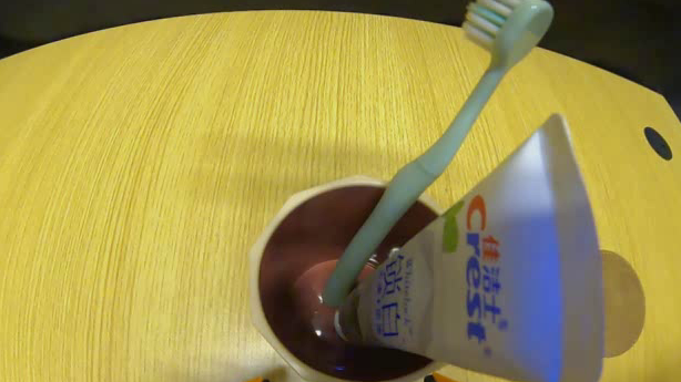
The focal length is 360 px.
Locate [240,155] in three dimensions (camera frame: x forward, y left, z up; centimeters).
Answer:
(23.2, 6.7, 2.8)

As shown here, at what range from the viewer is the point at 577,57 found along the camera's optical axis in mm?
372

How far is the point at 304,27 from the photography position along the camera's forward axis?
0.325 metres

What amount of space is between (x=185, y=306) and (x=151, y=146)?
134 mm

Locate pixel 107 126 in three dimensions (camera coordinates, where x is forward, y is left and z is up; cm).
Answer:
(23.9, 18.6, 6.7)

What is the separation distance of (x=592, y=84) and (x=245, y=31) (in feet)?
1.310

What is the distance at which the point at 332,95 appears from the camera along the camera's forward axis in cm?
27.0

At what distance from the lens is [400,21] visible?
346 millimetres

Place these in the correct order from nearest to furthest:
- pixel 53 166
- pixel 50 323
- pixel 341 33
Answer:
1. pixel 50 323
2. pixel 53 166
3. pixel 341 33

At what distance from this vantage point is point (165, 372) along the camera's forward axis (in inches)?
6.01

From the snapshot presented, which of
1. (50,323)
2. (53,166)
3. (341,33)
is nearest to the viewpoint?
(50,323)

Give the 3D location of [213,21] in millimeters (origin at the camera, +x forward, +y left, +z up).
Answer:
(326, 134, 212)

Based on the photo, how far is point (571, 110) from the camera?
296 mm

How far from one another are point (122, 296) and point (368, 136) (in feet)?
0.659

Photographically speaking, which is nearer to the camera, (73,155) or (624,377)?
(624,377)

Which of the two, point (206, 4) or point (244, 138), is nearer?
point (244, 138)

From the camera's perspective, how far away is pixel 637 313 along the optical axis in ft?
0.604

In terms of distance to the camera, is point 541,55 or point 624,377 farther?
point 541,55

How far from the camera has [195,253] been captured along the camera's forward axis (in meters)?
0.193

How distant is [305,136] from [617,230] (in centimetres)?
25.8

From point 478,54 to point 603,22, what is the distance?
0.206 m

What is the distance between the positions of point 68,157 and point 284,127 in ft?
0.582

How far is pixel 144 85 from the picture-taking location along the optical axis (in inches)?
10.47
